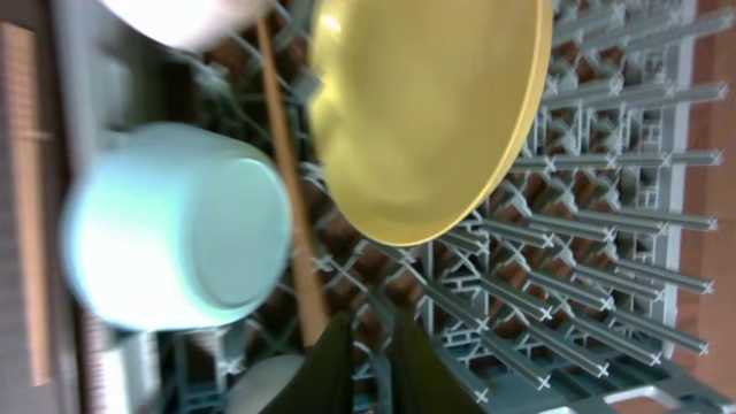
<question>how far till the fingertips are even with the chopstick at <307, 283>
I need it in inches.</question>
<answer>around 4.3 inches</answer>
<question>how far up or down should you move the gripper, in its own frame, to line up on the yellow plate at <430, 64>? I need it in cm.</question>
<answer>up 5.7 centimeters</answer>
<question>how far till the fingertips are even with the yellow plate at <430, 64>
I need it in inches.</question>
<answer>around 5.2 inches</answer>
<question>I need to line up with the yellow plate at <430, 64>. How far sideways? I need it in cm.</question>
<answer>right 3.3 centimeters</answer>
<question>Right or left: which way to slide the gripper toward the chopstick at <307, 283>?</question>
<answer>left</answer>
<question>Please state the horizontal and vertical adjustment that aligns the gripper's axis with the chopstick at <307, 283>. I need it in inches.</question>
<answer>left 1.3 inches, down 2.5 inches</answer>
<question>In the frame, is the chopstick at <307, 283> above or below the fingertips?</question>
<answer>above</answer>
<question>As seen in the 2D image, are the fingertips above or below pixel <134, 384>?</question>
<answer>above</answer>
